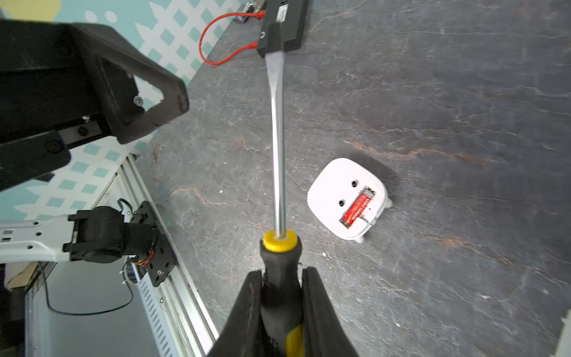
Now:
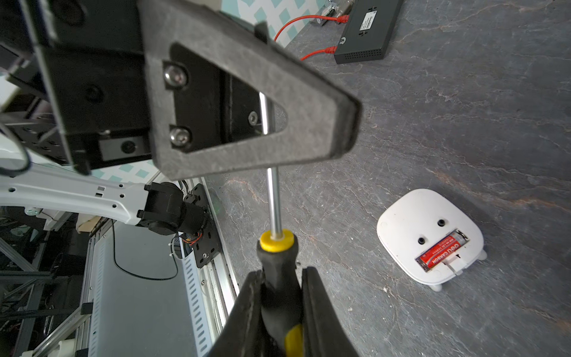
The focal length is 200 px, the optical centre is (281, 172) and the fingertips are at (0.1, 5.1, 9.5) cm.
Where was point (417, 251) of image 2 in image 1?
[339, 213]
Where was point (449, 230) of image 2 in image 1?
[361, 188]
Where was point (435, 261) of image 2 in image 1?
[353, 217]
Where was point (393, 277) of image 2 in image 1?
[329, 241]
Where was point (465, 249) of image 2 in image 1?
[373, 201]
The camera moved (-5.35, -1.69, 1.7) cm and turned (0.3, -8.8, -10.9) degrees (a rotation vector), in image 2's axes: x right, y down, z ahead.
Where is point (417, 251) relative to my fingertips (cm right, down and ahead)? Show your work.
Match in image 1: (339, 213)
Lens distortion: small
With the camera's turn undone = (339, 213) rotated by (-0.3, 8.8, 10.9) degrees = (364, 230)
Parallax in x = 364 - 417 = -53 px
Pixels from centre = 364 - 281 = 83 px
Depth = (focal length * move right - pixels from centre * move ahead) / parallax = (200 * (-5.35) - 83 * 1.7) / (-53) = (-1070 - 141.1) / (-53) = -1211.1 / (-53) = 22.9 cm
Right of the camera ≈ 15.6 cm
Down from the camera ≈ 8.4 cm
From the fingertips = (right, down, depth) - fingertips = (15.6, 8.4, 22.9) - (0.1, 5.1, 9.5) = (15.5, 3.3, 13.4) cm
Between the fingers? no
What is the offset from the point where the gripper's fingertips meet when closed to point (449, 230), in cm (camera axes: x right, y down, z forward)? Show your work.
Match in image 1: (361, 188)
Lens distortion: small
With the camera's turn undone = (361, 188) rotated by (-0.3, 8.8, 10.9) degrees = (394, 209)
Parallax in x = 394 - 449 = -55 px
Pixels from centre = 394 - 281 = 113 px
Depth = (focal length * move right - pixels from centre * move ahead) / parallax = (200 * (-5.35) - 113 * 1.7) / (-55) = (-1070 - 192.1) / (-55) = -1262.1 / (-55) = 22.9 cm
Right of the camera ≈ 19.3 cm
Down from the camera ≈ 6.2 cm
From the fingertips = (right, down, depth) - fingertips = (19.3, 6.2, 22.9) - (0.1, 5.1, 9.5) = (19.2, 1.1, 13.4) cm
Between the fingers? no
